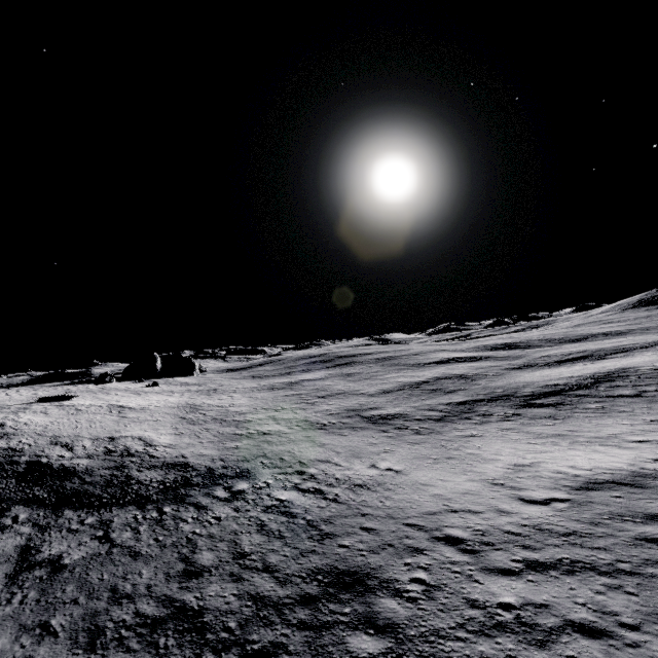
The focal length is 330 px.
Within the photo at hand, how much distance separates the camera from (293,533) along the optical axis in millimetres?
15016

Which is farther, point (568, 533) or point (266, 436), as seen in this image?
point (266, 436)

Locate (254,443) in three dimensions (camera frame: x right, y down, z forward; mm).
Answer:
(-6390, 9827, 28203)

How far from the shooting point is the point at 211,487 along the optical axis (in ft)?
68.0

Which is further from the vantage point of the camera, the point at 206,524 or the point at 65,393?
the point at 65,393

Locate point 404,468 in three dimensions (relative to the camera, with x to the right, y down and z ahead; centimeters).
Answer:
(464, 855, 2019)

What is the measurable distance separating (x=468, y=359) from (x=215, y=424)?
5019 cm

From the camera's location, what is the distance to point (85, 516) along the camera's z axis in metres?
18.7

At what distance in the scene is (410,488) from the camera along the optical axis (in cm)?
1752

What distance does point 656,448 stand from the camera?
17797 millimetres

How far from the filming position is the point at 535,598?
31.4 feet

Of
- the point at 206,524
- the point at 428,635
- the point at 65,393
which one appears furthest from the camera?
the point at 65,393

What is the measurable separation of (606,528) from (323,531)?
430 inches

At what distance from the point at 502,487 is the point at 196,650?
1411 centimetres

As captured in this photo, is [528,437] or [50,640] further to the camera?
[528,437]

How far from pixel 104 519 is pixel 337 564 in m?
14.1

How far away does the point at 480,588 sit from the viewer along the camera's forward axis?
404 inches

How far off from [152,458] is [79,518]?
8038mm

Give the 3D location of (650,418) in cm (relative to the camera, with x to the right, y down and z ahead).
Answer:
(2132, 597, 2183)

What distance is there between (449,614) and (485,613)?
3.26 feet

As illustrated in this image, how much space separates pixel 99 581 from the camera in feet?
44.3

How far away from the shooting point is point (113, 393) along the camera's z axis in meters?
57.9

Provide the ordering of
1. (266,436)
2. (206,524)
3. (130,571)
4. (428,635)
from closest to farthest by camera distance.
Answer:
(428,635) < (130,571) < (206,524) < (266,436)
